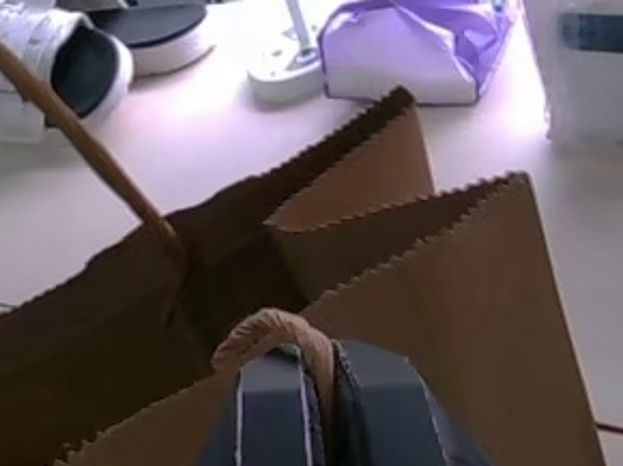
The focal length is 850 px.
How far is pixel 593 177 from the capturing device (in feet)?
1.319

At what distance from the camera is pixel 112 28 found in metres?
0.671

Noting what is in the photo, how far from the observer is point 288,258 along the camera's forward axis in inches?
6.24

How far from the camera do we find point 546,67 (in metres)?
0.408

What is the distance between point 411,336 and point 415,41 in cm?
38.4

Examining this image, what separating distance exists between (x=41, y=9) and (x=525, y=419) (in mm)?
554

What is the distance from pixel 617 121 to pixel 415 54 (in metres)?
0.128

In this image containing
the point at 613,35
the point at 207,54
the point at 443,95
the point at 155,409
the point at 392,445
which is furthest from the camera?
the point at 207,54

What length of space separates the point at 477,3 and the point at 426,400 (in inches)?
18.22

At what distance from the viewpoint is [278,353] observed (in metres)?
0.094

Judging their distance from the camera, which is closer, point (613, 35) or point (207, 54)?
point (613, 35)

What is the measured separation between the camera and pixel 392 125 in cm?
18.7

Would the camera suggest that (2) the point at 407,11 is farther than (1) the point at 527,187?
Yes

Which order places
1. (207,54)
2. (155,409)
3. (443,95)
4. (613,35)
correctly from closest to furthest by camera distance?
(155,409) < (613,35) < (443,95) < (207,54)

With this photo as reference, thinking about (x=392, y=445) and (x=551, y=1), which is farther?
(x=551, y=1)

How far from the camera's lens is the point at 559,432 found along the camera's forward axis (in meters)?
0.162

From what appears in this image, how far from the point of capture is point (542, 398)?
0.156 m

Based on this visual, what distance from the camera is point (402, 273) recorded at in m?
0.123

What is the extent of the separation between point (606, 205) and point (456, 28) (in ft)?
0.523

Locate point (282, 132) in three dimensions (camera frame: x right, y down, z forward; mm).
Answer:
(-18, -61, 529)

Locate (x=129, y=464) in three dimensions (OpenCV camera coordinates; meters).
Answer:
(-0.026, 0.033, 0.118)

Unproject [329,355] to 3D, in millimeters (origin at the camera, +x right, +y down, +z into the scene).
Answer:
(2, 14, 94)

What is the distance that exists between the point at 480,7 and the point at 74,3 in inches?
13.22
